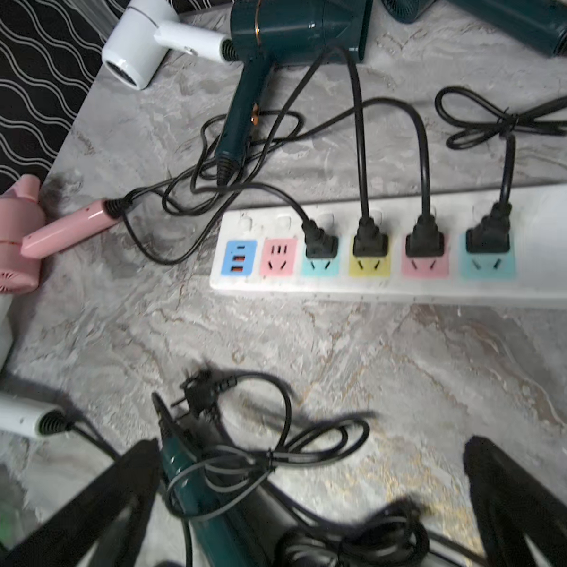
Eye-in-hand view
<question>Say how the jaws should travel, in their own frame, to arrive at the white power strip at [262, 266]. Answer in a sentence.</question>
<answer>The hand-frame displacement from the fingertips to the white power strip at [262, 266] is 0.056 m left, 0.034 m down and 0.203 m forward.</answer>
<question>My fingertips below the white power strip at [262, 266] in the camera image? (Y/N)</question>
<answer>Y.</answer>
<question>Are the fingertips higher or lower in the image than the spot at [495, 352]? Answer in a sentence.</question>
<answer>The fingertips are lower in the image.</answer>
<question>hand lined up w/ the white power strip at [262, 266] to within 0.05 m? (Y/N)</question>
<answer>N.</answer>
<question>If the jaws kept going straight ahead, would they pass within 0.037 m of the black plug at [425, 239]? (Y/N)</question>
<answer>N.</answer>
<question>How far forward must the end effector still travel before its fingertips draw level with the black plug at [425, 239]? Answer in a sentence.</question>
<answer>Depth-wise, along the approach, the black plug at [425, 239] lies in front of the fingers by 0.156 m.</answer>
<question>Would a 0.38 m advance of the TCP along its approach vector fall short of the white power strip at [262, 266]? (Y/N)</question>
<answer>N.</answer>
